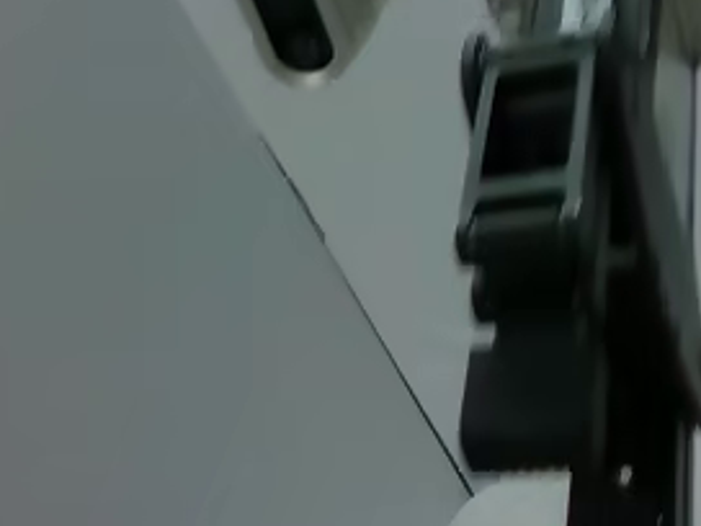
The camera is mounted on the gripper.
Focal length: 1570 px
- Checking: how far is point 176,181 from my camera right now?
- Roughly 77.8 centimetres
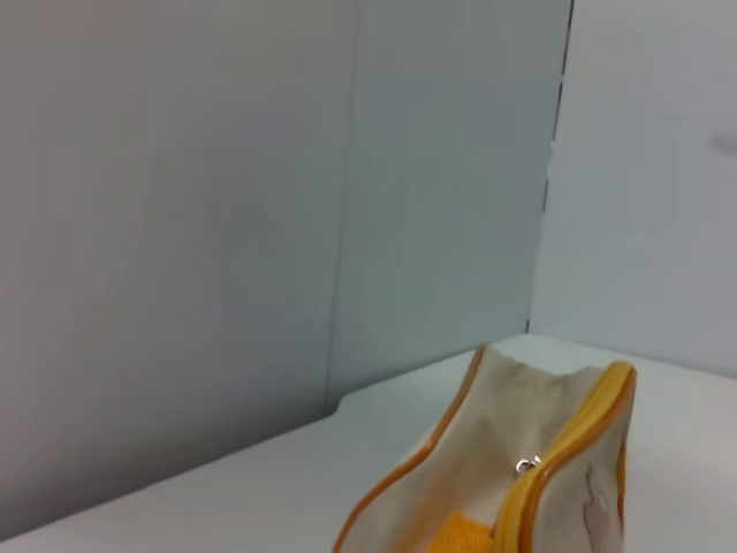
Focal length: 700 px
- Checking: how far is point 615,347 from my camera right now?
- Roughly 83.6 centimetres
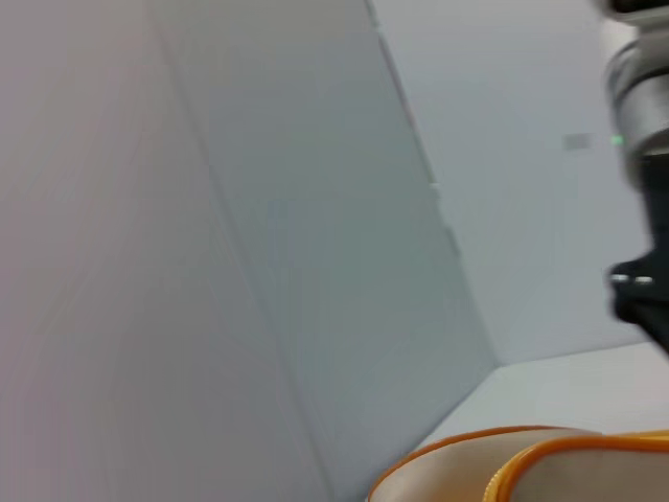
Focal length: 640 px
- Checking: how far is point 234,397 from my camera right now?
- Roughly 52.5 centimetres
